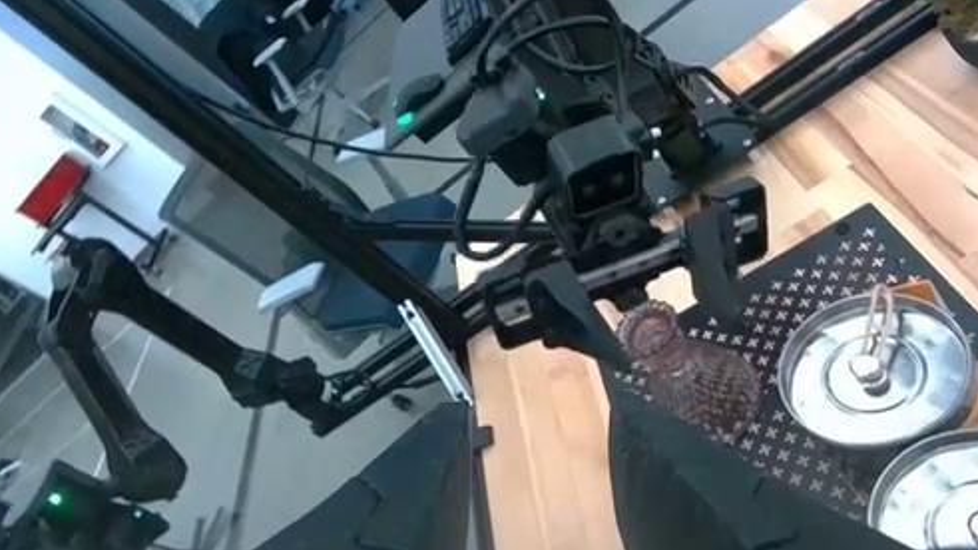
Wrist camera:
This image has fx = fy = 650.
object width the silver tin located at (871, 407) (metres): 0.074
